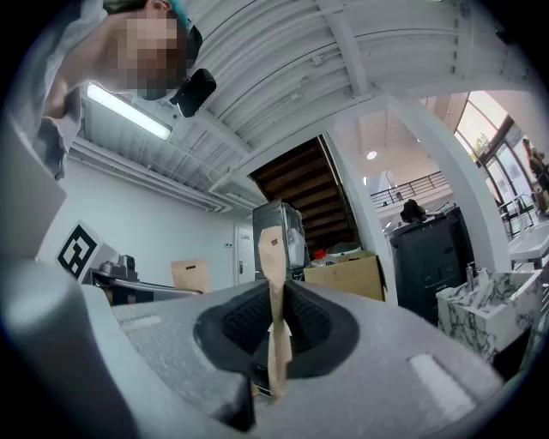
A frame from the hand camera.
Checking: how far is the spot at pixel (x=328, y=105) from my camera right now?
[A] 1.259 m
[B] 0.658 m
[A]
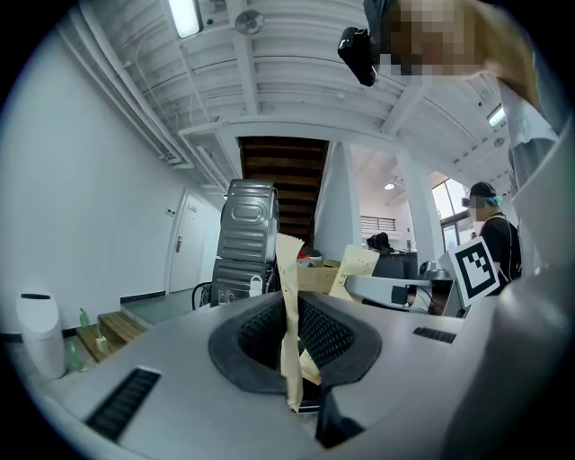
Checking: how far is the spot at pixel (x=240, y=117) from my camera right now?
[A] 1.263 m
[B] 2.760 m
[A]
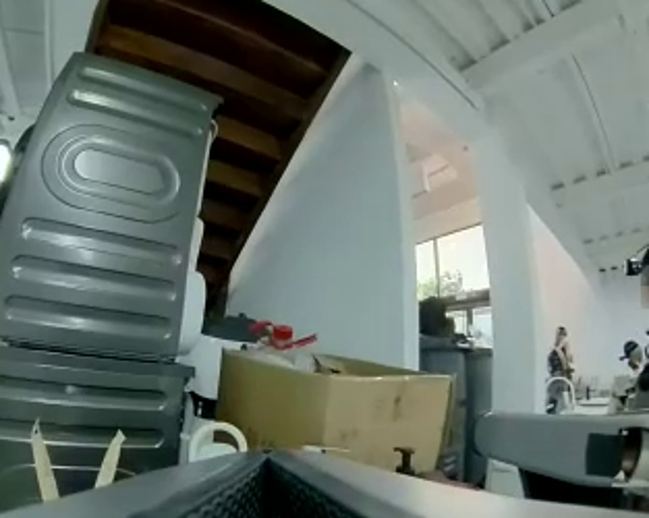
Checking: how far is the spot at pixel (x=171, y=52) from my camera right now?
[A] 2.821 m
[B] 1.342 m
[B]
